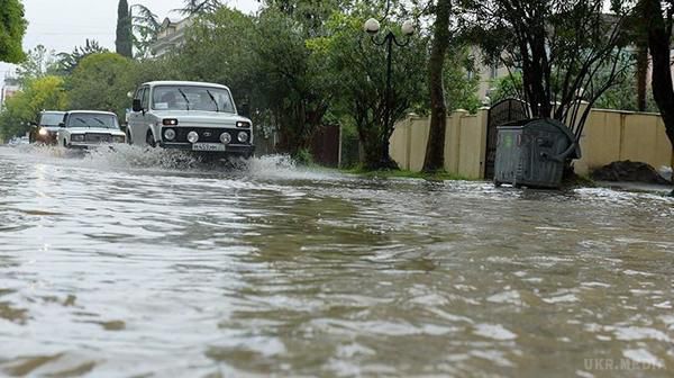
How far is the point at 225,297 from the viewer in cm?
397

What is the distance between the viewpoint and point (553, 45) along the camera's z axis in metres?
19.2

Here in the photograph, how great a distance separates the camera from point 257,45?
29609 mm

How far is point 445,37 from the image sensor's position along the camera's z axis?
1984cm

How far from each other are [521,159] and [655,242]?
391 inches

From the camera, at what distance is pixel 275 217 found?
7906 mm

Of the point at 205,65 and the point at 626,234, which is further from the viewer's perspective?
the point at 205,65

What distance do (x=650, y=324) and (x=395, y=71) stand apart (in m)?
21.8

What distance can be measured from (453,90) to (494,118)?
207 inches

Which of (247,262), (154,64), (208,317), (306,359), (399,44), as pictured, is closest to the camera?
(306,359)

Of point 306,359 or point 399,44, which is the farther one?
point 399,44

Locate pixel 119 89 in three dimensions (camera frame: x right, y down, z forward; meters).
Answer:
(-13.45, -6.15, 55.03)

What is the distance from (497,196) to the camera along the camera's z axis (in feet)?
44.2

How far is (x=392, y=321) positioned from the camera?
3.59m

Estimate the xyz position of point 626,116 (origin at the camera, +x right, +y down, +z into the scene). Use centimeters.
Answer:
(812, -203, 2497)

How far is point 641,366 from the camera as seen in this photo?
3121mm

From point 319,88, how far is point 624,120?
8848 millimetres

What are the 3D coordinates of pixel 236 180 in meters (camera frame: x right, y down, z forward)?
(-1.59, -0.13, 14.02)

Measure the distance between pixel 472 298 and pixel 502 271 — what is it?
3.08ft

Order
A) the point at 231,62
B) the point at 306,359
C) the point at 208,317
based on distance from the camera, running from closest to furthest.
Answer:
the point at 306,359 < the point at 208,317 < the point at 231,62

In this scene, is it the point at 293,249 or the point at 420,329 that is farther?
the point at 293,249

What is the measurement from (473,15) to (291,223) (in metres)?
13.0

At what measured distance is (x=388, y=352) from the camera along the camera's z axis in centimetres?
307
